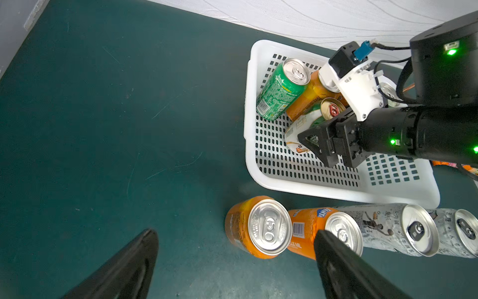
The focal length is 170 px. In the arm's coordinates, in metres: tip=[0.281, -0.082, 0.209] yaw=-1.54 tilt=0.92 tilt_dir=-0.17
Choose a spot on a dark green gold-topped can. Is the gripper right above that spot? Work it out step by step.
Dark green gold-topped can: pixel (332, 108)
Going straight down, the gripper lands at: (206, 230)
Error right in the image ≈ 0.185 m
Error up in the image ≈ 0.172 m
Image right, in the arm's axes = (cos(yaw), sin(yaw)) = (cos(-1.54), sin(-1.54)) = (0.031, -1.000)
Image up, in the arm's axes = (-sin(yaw), cos(yaw)) = (1.000, 0.031)
Move = error right × image right + error up × image up = 0.185 × (0.031, -1.000) + 0.172 × (1.000, 0.031) = (0.178, -0.180) m
Goal = tip + move = (0.281, -0.082) + (0.178, -0.180) = (0.459, -0.262) m
Distance to move = √(0.178² + (-0.180)²) = 0.253 m
Lined up (within 0.02 m)? 0.253 ≥ 0.02, so no
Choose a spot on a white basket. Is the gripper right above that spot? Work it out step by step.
White basket: pixel (248, 103)
Going straight down, the gripper lands at: (206, 230)
Error right in the image ≈ 0.043 m
Error up in the image ≈ 0.166 m
Image right, in the arm's axes = (cos(yaw), sin(yaw)) = (cos(-1.54), sin(-1.54)) = (0.031, -1.000)
Image up, in the arm's axes = (-sin(yaw), cos(yaw)) = (1.000, 0.031)
Move = error right × image right + error up × image up = 0.043 × (0.031, -1.000) + 0.166 × (1.000, 0.031) = (0.167, -0.038) m
Goal = tip + move = (0.281, -0.082) + (0.167, -0.038) = (0.448, -0.120) m
Distance to move = √(0.167² + (-0.038)²) = 0.171 m
Lined up (within 0.02 m)? 0.171 ≥ 0.02, so no
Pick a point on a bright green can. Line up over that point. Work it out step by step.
Bright green can: pixel (280, 90)
Going straight down, the gripper lands at: (206, 230)
Error right in the image ≈ 0.105 m
Error up in the image ≈ 0.208 m
Image right, in the arm's axes = (cos(yaw), sin(yaw)) = (cos(-1.54), sin(-1.54)) = (0.031, -1.000)
Image up, in the arm's axes = (-sin(yaw), cos(yaw)) = (1.000, 0.031)
Move = error right × image right + error up × image up = 0.105 × (0.031, -1.000) + 0.208 × (1.000, 0.031) = (0.211, -0.099) m
Goal = tip + move = (0.281, -0.082) + (0.211, -0.099) = (0.492, -0.181) m
Distance to move = √(0.211² + (-0.099)²) = 0.233 m
Lined up before the move (within 0.02 m)? 0.233 ≥ 0.02, so no
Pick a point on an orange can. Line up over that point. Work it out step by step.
Orange can: pixel (307, 98)
Going straight down, the gripper lands at: (206, 230)
Error right in the image ≈ 0.168 m
Error up in the image ≈ 0.212 m
Image right, in the arm's axes = (cos(yaw), sin(yaw)) = (cos(-1.54), sin(-1.54)) = (0.031, -1.000)
Image up, in the arm's axes = (-sin(yaw), cos(yaw)) = (1.000, 0.031)
Move = error right × image right + error up × image up = 0.168 × (0.031, -1.000) + 0.212 × (1.000, 0.031) = (0.217, -0.161) m
Goal = tip + move = (0.281, -0.082) + (0.217, -0.161) = (0.498, -0.243) m
Distance to move = √(0.217² + (-0.161)²) = 0.270 m
Lined up before the move (within 0.02 m)? 0.270 ≥ 0.02, so no
